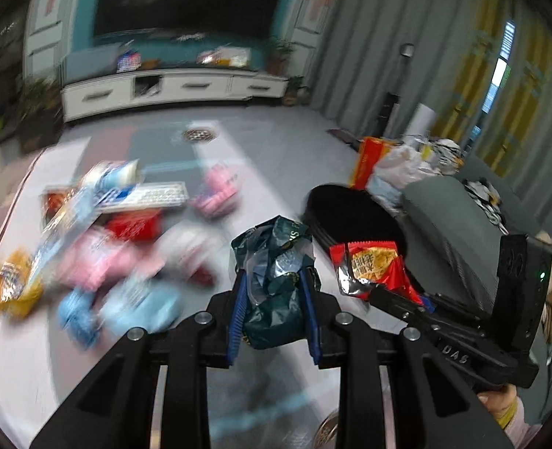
### Camera-wise, pixel 370,280 or pixel 462,204, which is closer?
Options: pixel 370,280 | pixel 462,204
pixel 370,280

### Estimate the distance between the camera and pixel 312,179.
Options: 132.2 cm | 208.2 cm
132.2 cm

### Is pixel 107,148 at less than 90 cm from the camera?
Options: Yes | No
Yes

### Work out how far pixel 330,403 is from the camera's viewpoint.
Options: 13.0 cm | 18.5 cm | 9.2 cm
18.5 cm

### Compute the depth of pixel 292,290 in camera coordinates.
Options: 11.1 cm | 5.6 cm
11.1 cm

### what is distance of pixel 181,62 to the camera
Options: 247.9 cm | 148.8 cm | 413.1 cm
148.8 cm

### dist pixel 462,204 to pixel 370,280?
Options: 56.1 cm | 92.6 cm
92.6 cm

